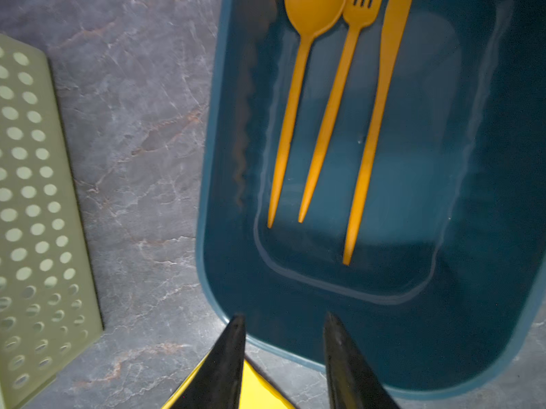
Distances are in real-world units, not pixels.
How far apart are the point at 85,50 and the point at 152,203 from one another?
0.139m

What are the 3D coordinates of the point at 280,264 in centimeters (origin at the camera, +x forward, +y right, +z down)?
(18.8, 0.7, 4.5)

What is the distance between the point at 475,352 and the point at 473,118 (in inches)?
5.03

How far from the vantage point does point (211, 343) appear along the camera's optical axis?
22.6cm

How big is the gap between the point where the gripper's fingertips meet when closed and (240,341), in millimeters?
18

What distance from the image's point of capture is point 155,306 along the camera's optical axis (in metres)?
0.236

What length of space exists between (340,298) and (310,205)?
7.0 cm

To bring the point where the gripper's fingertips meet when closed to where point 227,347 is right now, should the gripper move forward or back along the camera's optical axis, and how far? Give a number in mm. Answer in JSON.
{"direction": "back", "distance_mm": 21}

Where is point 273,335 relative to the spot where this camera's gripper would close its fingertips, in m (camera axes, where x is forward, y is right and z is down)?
(0.040, -0.003, 0.023)

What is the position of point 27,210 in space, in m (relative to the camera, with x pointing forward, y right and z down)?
(0.195, -0.198, 0.004)

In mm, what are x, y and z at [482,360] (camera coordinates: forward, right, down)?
(109, 102, 71)

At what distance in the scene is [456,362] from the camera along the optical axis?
0.389ft

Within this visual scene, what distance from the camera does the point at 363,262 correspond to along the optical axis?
0.172 m

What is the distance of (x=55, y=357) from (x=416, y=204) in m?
0.318

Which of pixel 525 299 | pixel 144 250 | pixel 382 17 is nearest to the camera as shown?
pixel 525 299

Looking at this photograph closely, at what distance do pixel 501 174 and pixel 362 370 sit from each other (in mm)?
140

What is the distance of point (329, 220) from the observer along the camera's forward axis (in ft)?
0.566

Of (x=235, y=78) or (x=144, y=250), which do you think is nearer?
(x=235, y=78)

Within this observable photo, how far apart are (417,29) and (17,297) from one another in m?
0.338

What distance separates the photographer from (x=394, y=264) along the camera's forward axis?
16.7cm

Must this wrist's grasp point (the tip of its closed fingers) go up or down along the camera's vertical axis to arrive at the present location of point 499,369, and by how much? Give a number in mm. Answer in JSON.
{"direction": "down", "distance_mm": 24}

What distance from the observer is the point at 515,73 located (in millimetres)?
127

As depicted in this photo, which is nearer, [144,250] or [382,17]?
[382,17]

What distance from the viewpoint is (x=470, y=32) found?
0.436 feet

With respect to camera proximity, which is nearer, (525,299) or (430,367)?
(525,299)

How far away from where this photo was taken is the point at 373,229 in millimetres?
166

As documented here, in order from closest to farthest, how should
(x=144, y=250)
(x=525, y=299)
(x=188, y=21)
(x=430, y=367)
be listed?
(x=525, y=299), (x=430, y=367), (x=188, y=21), (x=144, y=250)
